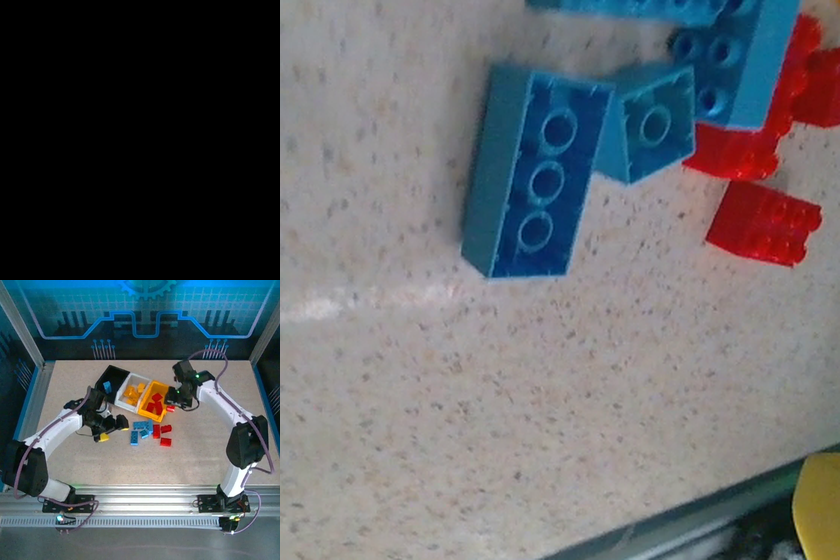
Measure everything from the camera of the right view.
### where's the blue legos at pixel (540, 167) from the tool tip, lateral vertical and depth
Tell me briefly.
The move is 1.1 centimetres right, 1.8 centimetres up and 10.4 centimetres forward.

